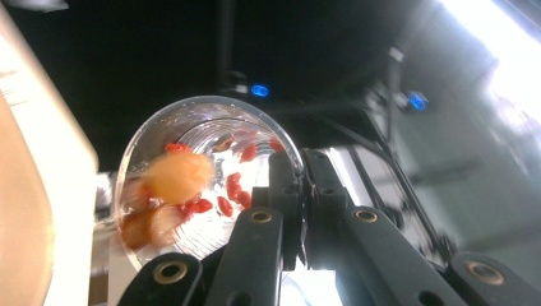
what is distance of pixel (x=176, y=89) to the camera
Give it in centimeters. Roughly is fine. 122 centimetres
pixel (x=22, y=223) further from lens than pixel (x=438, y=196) no
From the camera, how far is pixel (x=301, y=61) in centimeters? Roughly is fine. 124 centimetres
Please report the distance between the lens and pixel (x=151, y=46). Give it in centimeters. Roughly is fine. 104 centimetres
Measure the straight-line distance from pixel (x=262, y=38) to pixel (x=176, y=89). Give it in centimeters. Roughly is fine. 44 centimetres
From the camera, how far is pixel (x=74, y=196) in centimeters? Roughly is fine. 45 centimetres
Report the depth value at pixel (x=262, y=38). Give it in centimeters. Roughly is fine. 111 centimetres
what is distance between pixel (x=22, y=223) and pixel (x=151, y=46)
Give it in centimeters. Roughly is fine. 106 centimetres
